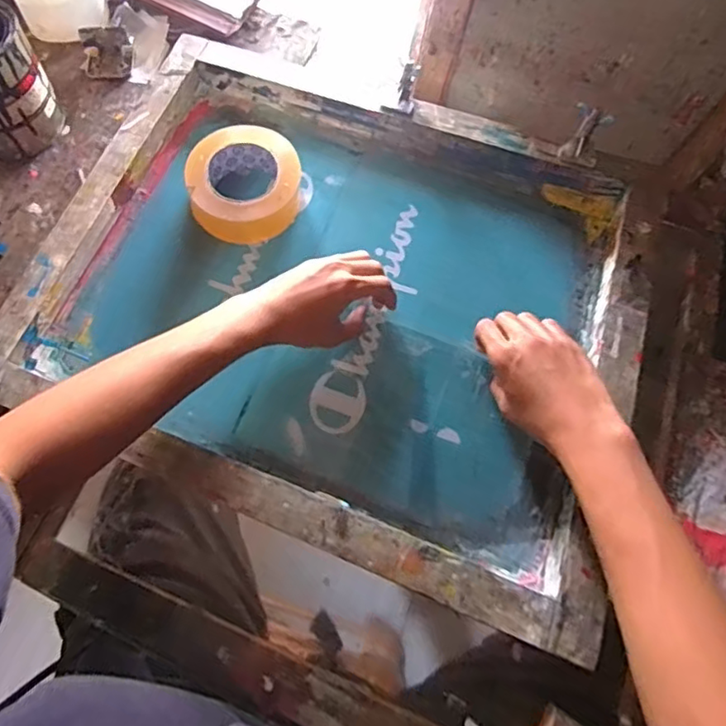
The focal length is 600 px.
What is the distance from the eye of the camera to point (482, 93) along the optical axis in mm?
774

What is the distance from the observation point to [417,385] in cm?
60.1

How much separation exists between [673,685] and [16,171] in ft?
2.399

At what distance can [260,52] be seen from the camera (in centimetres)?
70.5

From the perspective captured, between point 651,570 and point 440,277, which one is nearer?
point 651,570

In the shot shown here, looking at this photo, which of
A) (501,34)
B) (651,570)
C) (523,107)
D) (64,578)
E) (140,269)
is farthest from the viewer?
(523,107)

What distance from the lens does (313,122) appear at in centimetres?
68.3

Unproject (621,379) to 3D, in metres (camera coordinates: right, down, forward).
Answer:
(0.223, 0.009, 0.575)

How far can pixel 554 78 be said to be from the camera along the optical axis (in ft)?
2.350

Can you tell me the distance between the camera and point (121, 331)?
0.593 metres

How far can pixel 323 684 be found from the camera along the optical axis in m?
0.525

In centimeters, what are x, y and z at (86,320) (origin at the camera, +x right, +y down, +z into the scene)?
(-28.4, -4.4, 58.8)

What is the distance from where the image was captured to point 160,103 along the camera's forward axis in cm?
62.5

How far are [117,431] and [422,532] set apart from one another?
0.272m

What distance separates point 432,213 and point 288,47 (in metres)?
0.301

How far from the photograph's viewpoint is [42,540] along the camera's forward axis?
0.528 m

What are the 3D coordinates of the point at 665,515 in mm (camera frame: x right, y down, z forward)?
(194, 94, 447)

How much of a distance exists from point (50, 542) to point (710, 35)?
803mm

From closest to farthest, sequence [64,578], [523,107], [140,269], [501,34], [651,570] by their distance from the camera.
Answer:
1. [651,570]
2. [64,578]
3. [140,269]
4. [501,34]
5. [523,107]

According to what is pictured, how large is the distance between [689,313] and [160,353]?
51.8 centimetres

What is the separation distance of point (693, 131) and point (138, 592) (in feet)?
2.537

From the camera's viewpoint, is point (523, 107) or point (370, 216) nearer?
point (370, 216)

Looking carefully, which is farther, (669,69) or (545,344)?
(669,69)
